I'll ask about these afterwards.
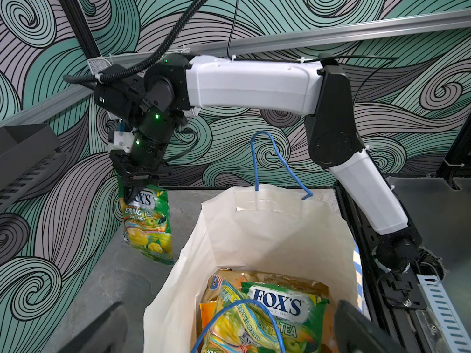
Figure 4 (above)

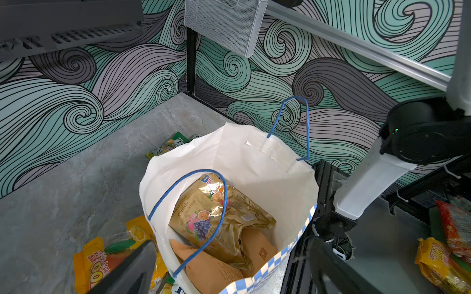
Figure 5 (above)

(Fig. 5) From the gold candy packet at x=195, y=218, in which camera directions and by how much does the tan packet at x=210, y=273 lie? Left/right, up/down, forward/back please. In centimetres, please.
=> Right: 4.8 cm, down: 6.6 cm and back: 8.9 cm
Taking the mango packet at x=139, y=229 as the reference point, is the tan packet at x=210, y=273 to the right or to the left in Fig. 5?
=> Right
